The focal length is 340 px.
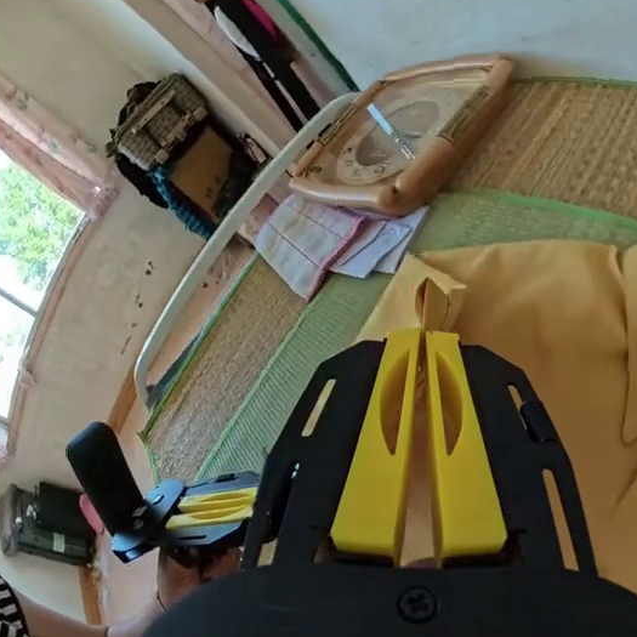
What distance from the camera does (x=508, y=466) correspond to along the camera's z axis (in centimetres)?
6.1

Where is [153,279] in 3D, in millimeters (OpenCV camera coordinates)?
(-1293, -304, 2570)

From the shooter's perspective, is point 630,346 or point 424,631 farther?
point 630,346

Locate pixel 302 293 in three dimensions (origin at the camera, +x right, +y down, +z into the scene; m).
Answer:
(-0.025, -0.039, 0.531)

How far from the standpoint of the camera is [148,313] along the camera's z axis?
2652 mm

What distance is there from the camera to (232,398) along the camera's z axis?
556 millimetres

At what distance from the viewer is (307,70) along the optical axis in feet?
2.472

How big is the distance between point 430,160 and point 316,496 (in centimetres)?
41.9

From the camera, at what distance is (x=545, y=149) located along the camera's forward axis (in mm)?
328

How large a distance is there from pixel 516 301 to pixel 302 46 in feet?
2.701

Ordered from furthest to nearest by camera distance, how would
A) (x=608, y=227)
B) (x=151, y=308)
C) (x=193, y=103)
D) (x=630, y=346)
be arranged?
1. (x=151, y=308)
2. (x=193, y=103)
3. (x=608, y=227)
4. (x=630, y=346)

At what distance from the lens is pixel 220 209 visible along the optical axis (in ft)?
6.457

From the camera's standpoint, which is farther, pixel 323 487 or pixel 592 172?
pixel 592 172

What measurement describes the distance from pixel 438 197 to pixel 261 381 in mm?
365

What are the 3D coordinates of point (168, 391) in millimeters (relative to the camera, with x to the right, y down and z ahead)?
(-347, 155, 745)

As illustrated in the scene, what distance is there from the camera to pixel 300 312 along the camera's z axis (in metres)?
0.525

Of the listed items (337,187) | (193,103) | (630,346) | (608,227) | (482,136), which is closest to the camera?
(630,346)

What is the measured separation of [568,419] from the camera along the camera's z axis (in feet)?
0.652

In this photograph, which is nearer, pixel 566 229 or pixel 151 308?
pixel 566 229

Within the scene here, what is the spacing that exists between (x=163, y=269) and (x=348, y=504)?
9.257 ft

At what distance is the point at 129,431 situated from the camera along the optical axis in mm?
2749

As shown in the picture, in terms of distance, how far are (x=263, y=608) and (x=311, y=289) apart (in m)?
0.483

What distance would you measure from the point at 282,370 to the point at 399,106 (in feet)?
1.598
